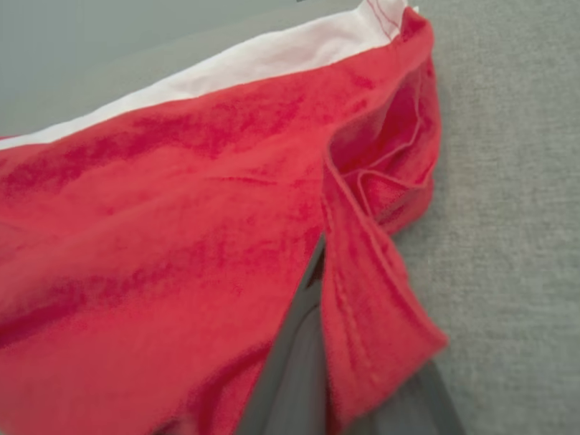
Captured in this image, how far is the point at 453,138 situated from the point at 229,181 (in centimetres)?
8.2

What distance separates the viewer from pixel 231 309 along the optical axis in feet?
0.348

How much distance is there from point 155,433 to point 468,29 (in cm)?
19.1

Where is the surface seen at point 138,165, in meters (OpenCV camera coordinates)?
(-0.068, -0.023, 0.169)

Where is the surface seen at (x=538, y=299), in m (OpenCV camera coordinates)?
(0.060, 0.020, 0.078)

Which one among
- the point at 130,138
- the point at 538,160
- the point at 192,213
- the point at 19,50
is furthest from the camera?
the point at 19,50

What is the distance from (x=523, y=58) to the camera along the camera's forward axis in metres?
0.126

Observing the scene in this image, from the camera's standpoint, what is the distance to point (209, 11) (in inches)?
24.15

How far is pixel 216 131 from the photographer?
15.8 centimetres

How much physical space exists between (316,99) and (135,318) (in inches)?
4.07

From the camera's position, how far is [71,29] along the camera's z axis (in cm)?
71.4

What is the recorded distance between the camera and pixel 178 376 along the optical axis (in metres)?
0.099

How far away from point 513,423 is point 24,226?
0.655 ft

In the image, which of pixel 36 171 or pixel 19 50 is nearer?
pixel 36 171

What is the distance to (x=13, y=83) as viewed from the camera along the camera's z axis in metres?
0.872

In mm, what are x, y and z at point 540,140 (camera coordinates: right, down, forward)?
(79, -24, 102)

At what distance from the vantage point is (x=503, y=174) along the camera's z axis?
10.0 cm

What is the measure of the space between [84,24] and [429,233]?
0.818 m

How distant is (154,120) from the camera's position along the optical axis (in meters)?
0.169

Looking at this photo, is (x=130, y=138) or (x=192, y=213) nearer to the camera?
(x=192, y=213)

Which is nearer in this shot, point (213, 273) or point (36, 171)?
point (213, 273)

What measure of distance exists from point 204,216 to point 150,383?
0.052m

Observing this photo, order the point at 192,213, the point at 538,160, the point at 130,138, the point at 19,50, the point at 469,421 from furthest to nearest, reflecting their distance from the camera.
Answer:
the point at 19,50 → the point at 130,138 → the point at 192,213 → the point at 538,160 → the point at 469,421
